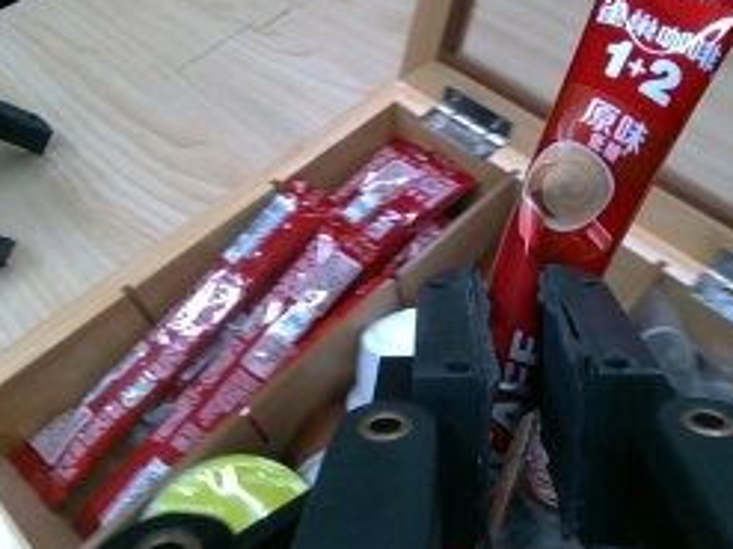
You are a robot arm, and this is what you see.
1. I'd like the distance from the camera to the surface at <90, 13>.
It's 0.481 m away.
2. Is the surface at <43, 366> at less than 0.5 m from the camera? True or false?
true
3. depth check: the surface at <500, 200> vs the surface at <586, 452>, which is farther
I'd go with the surface at <500, 200>.
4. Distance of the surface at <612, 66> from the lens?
The depth is 0.088 m.
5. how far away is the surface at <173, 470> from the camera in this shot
It's roughly 0.212 m from the lens.
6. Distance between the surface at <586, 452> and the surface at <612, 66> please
0.054 m
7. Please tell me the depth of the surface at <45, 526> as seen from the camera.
The camera is 0.225 m from the surface at <45, 526>.
